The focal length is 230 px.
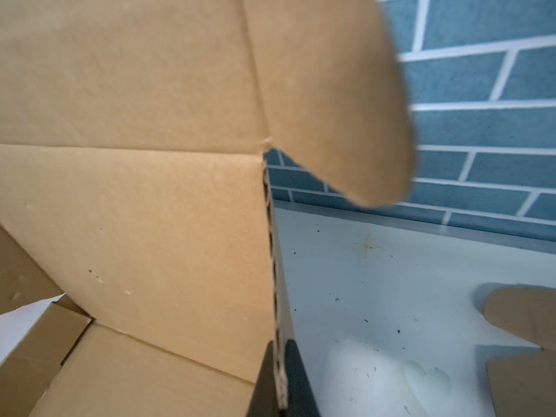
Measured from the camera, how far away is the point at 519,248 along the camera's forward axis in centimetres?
24.9

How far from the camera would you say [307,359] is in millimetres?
222

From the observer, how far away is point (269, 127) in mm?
65

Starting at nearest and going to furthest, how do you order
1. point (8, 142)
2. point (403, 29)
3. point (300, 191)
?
1. point (8, 142)
2. point (403, 29)
3. point (300, 191)

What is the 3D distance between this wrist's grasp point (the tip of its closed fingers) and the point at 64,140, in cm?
12.0

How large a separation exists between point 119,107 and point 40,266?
0.788ft

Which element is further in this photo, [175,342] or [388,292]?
[388,292]

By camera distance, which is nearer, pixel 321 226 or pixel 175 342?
pixel 175 342

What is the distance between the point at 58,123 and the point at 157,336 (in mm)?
199

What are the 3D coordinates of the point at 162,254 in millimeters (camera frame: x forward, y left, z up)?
(128, 63, -24)

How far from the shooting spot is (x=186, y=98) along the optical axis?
6.4 centimetres

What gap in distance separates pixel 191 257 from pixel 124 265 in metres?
0.072

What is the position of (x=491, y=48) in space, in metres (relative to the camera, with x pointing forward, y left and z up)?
(0.180, -0.160, 0.112)

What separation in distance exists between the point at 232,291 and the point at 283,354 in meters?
0.050

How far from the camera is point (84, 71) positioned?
71mm

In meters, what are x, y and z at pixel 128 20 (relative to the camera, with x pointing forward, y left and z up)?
(0.057, 0.035, 0.041)

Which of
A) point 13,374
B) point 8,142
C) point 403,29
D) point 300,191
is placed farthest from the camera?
point 300,191

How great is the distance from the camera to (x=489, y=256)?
0.811 feet

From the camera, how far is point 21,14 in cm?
6.6

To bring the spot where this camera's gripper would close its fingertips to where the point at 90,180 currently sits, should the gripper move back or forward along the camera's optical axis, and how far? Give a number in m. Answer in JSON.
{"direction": "forward", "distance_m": 0.019}

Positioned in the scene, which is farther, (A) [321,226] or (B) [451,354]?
(A) [321,226]

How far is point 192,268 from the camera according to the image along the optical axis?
4.90 inches

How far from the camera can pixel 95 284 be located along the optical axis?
0.651 ft

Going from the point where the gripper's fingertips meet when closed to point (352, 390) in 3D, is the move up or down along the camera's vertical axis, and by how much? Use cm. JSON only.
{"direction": "down", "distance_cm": 9.4}

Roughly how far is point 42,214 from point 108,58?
148 mm

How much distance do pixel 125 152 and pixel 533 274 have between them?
0.347m

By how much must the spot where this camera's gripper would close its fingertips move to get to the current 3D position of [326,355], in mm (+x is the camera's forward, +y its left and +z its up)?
(129, -47, -78)
